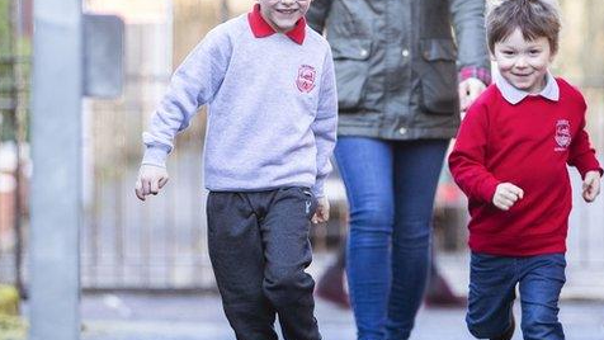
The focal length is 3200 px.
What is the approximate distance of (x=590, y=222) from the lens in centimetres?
3584

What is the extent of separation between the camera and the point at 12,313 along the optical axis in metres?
17.3

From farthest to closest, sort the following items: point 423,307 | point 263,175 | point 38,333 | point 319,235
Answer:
point 319,235, point 423,307, point 263,175, point 38,333

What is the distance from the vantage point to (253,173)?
9.37 m

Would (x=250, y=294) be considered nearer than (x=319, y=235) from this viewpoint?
Yes

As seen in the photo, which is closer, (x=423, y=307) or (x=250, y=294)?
(x=250, y=294)

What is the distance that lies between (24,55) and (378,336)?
13088mm

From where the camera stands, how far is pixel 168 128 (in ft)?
29.8

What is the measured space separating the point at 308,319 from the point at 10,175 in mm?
18165

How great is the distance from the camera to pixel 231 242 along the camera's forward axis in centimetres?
941

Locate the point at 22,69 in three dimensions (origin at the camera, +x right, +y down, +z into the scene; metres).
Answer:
(-1.84, -0.66, 20.99)

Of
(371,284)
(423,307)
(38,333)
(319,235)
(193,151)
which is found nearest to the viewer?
(38,333)

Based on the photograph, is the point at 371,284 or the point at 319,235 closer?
the point at 371,284

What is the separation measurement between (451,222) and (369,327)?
58.8 ft

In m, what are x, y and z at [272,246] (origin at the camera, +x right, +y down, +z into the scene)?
(-0.09, 0.22, 9.37)

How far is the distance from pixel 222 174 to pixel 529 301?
1.12m

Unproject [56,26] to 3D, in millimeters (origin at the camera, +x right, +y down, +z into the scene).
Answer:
(-486, -285, 6323)

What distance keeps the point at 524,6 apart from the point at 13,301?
303 inches

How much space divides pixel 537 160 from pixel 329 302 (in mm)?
9828

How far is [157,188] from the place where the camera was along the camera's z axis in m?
8.70

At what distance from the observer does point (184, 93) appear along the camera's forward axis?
9332 millimetres

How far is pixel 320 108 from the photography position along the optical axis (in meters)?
9.95

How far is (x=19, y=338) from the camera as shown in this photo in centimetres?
1524
